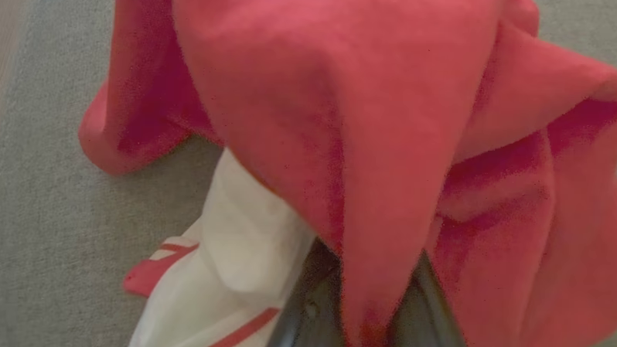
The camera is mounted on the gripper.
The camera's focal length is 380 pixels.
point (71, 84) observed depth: 215 millimetres
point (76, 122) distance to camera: 205 millimetres
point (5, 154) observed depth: 209 millimetres
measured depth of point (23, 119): 214 millimetres
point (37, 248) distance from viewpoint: 186 millimetres
